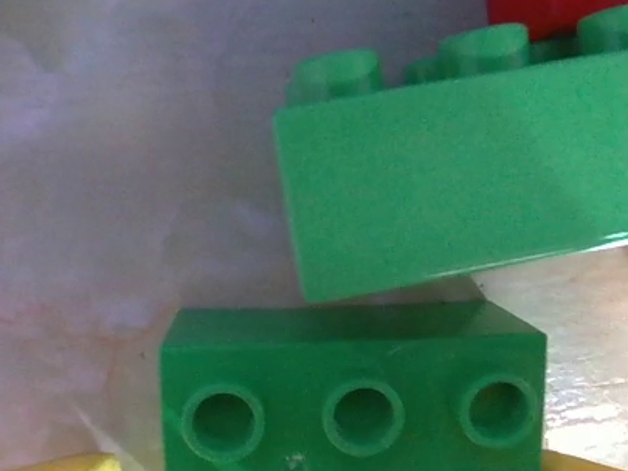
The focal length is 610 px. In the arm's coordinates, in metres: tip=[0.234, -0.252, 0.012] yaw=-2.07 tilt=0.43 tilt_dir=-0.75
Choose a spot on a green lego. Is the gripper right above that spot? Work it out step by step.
Green lego: at (355, 442)
Going straight down, the gripper lands at: (312, 442)
Offset right in the picture ≈ 0.003 m
Offset up in the picture ≈ 0.009 m
Picture right, in the arm's axes = (cos(yaw), sin(yaw)) = (cos(-2.07), sin(-2.07)) = (-0.479, -0.878)
Picture up, in the arm's axes = (-sin(yaw), cos(yaw)) = (0.878, -0.479)
Move = offset right × picture right + offset up × picture up = 0.003 × (-0.479, -0.878) + 0.009 × (0.878, -0.479) = (0.006, -0.007) m
Goal = tip + move = (0.234, -0.252) + (0.006, -0.007) = (0.240, -0.259) m
Length of the move = √(0.006² + (-0.007)²) = 0.009 m
Lined up (within 0.02 m)? 0.009 < 0.02, so yes
